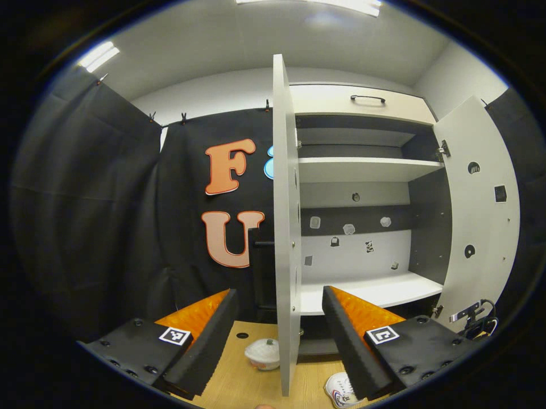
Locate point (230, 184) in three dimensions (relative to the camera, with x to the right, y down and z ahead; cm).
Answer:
(-20.6, -10.7, 84.9)

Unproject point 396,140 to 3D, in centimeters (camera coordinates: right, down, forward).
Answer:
(48.5, -29.2, 55.8)

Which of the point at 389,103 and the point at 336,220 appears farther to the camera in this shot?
the point at 336,220

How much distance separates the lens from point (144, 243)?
0.734m

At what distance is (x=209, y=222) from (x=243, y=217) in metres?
0.180

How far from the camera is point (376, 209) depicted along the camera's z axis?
0.627 m

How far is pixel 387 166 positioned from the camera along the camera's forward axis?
43.7 cm

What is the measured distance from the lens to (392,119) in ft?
1.356

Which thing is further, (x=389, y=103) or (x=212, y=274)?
(x=212, y=274)

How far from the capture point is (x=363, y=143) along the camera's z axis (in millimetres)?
625

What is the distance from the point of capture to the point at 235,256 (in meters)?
0.822

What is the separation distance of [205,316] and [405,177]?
72.1 cm

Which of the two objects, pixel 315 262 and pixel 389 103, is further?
pixel 315 262

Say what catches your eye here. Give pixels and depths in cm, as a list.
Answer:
- handle [368,98]: 43.2 cm

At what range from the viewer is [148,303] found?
2.102ft

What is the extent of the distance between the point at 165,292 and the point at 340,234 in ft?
3.032

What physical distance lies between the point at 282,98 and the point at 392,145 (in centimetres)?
64.7

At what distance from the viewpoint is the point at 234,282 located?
0.823m
